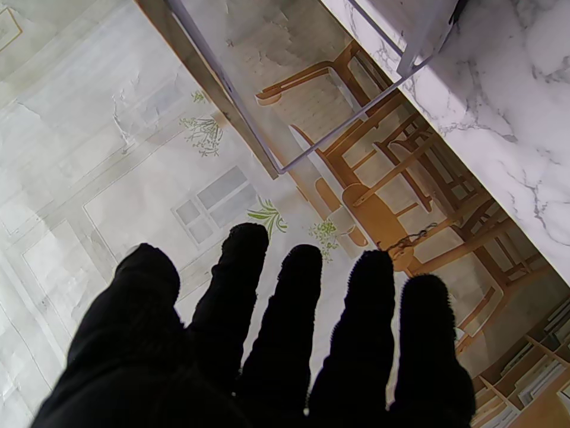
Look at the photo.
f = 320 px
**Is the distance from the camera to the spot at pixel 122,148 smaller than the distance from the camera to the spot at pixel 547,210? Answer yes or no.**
No.

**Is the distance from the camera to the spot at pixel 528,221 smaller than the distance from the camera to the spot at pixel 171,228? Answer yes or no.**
Yes.

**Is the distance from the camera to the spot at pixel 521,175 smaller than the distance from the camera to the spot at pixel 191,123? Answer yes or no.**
Yes.

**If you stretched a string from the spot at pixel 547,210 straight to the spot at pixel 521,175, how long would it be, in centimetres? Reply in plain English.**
It comes to 3.9 cm.

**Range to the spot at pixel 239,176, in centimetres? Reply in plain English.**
Looks like 60.7 cm.

